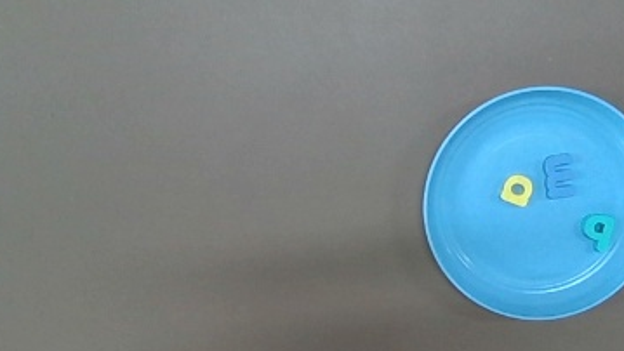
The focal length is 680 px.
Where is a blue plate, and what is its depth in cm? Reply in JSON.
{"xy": [544, 190], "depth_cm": 57.3}
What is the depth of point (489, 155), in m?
0.568
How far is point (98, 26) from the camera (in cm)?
56.0
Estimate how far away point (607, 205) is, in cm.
57.3
